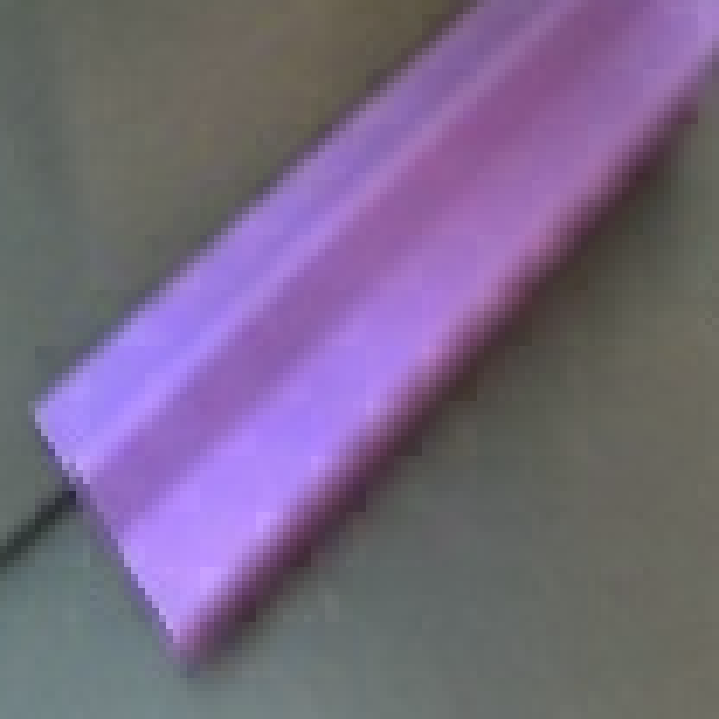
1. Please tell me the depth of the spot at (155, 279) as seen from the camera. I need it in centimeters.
It's 21.3 centimeters away.
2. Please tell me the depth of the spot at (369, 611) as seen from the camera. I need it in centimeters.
It's 20.4 centimeters away.
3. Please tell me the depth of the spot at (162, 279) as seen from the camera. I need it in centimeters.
It's 21.4 centimeters away.
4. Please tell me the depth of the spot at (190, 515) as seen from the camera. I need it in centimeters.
It's 18.6 centimeters away.
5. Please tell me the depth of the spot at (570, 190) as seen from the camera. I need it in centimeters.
It's 21.0 centimeters away.
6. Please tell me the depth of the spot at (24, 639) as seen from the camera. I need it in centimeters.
It's 20.6 centimeters away.
